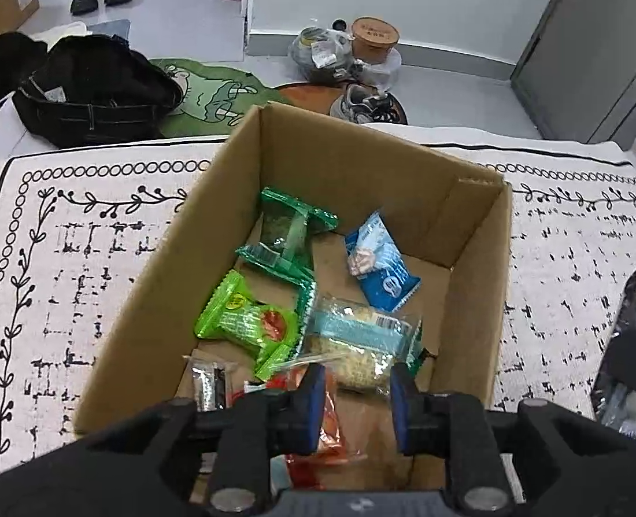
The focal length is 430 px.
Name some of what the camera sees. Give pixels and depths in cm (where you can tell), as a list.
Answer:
- orange-red snack packet [327, 429]
- open cardboard box [474, 290]: 22.1 cm

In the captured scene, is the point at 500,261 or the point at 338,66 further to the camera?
the point at 338,66

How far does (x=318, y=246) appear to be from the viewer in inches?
11.55

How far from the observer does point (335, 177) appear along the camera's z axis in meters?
0.264

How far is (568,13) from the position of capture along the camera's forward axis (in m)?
1.017

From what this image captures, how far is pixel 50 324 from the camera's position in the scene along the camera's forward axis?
0.246 m

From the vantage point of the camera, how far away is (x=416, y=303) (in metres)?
0.275

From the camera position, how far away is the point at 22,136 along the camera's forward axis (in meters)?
0.742

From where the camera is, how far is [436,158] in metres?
0.227

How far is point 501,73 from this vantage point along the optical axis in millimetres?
1337

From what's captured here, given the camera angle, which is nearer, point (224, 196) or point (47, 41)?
point (224, 196)

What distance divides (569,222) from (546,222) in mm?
25

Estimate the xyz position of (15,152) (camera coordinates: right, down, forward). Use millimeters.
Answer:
(-644, -225, 725)

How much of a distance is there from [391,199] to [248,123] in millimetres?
98

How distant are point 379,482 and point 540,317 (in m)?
0.171

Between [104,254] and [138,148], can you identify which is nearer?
[104,254]

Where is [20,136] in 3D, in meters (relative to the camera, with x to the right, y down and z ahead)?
(-0.650, -0.265, 0.741)

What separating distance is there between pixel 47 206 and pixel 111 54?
0.744m
